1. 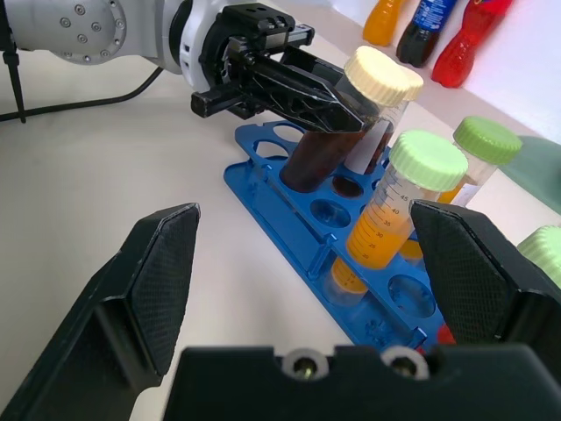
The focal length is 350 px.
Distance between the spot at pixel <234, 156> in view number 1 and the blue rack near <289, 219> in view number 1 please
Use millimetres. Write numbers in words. one hundred three millimetres
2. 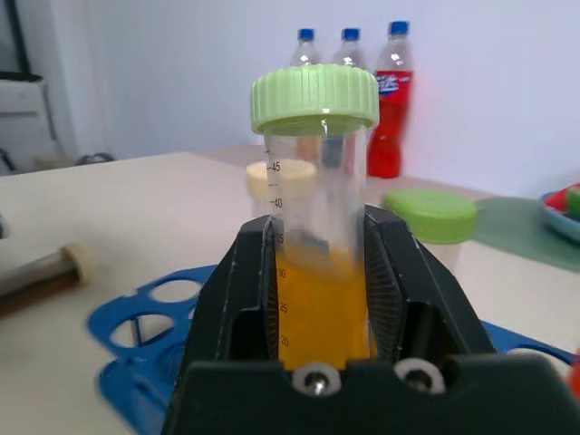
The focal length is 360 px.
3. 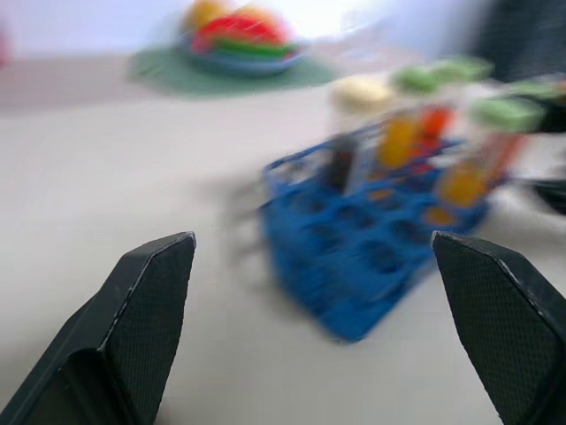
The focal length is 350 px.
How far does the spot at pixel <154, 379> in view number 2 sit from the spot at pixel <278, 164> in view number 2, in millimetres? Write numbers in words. one hundred six millimetres
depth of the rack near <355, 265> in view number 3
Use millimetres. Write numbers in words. two hundred one millimetres
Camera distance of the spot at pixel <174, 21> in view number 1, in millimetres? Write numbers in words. two hundred eighteen millimetres
